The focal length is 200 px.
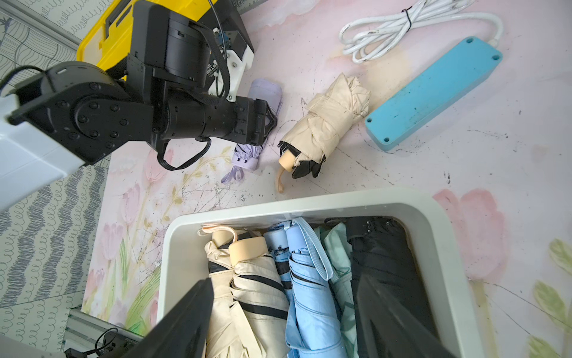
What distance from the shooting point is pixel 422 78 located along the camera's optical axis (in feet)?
0.873

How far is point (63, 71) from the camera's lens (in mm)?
168

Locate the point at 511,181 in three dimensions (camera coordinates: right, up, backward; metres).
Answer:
(0.266, -0.007, -0.232)

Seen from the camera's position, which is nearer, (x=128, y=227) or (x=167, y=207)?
(x=167, y=207)

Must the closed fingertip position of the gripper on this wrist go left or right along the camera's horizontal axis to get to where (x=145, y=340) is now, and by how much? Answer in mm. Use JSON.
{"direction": "left", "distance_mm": 42}

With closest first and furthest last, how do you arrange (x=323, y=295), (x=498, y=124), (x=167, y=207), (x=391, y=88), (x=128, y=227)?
(x=323, y=295), (x=498, y=124), (x=391, y=88), (x=167, y=207), (x=128, y=227)

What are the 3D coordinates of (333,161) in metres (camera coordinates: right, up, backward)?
(0.083, 0.021, -0.328)

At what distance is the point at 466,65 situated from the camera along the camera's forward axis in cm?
24.7

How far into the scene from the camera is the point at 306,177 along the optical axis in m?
0.344

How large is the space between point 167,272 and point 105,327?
1.501 feet

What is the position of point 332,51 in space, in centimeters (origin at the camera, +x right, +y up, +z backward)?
(9.2, 21.3, -37.0)

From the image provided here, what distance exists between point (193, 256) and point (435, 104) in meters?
0.364

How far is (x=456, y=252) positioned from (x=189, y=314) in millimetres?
157

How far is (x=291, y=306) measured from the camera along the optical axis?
0.682 feet

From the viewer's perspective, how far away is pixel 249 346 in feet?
0.650

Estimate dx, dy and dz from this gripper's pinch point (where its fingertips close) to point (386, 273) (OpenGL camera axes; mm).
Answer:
(96, -35, -93)

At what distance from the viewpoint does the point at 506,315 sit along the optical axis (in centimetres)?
21.3

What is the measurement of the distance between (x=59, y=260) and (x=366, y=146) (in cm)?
84.5

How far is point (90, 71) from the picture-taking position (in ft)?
0.590

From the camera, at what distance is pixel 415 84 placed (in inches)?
10.58

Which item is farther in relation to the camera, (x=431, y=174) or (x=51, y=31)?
(x=51, y=31)

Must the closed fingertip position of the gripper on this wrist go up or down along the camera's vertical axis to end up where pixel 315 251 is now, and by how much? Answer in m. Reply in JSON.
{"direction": "down", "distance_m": 0.023}

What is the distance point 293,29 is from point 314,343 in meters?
0.491

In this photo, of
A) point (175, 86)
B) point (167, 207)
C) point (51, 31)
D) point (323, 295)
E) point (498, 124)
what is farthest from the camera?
point (51, 31)

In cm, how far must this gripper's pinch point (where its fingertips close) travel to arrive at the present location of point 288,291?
17.3

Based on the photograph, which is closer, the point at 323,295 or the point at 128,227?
the point at 323,295

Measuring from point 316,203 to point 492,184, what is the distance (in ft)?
0.754
